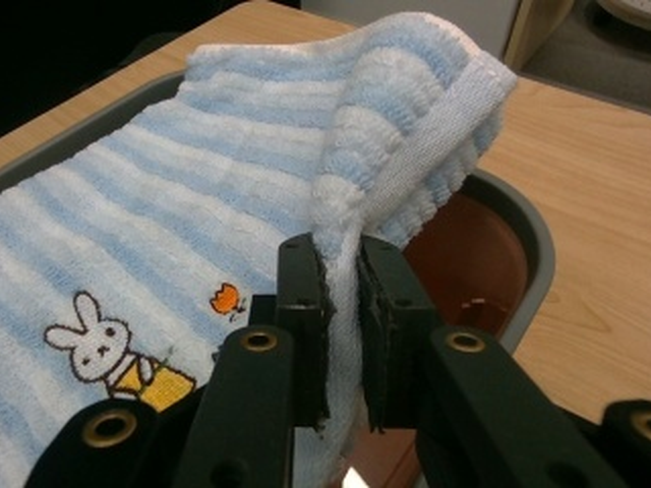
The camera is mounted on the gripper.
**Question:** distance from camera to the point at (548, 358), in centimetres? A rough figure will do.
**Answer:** About 21 cm

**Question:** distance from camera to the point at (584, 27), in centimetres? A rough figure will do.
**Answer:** About 153 cm

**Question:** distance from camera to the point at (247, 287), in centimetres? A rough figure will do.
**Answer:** About 11 cm

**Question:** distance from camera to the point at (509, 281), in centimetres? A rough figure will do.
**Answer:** About 16 cm

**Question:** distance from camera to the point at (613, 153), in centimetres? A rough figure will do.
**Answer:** About 30 cm

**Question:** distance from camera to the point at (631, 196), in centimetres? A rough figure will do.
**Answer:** About 28 cm

